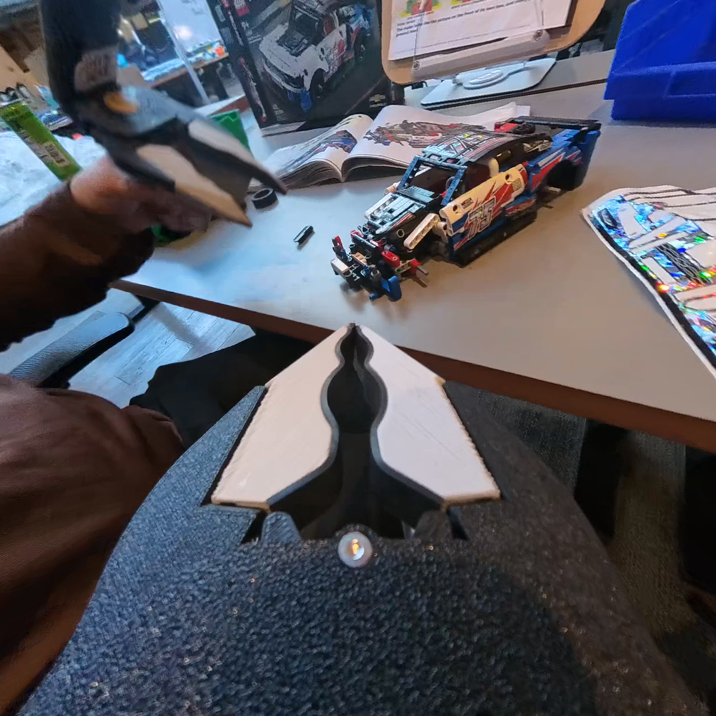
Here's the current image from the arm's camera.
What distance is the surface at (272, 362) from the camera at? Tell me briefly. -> It's 45.4 centimetres away.
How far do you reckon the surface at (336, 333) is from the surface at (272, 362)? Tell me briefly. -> It's about 35.0 centimetres.
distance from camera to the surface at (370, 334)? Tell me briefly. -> The camera is 12.5 centimetres from the surface at (370, 334).
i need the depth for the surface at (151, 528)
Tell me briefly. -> The surface at (151, 528) sits about 5.8 centimetres away.
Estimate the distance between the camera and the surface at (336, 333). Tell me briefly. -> It's about 12.5 centimetres away.
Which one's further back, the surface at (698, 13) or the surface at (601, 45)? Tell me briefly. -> I think the surface at (601, 45).
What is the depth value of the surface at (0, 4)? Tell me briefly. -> It's about 400.7 centimetres away.
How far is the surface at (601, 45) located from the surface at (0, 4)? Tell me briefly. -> Somewhere around 723.6 centimetres.
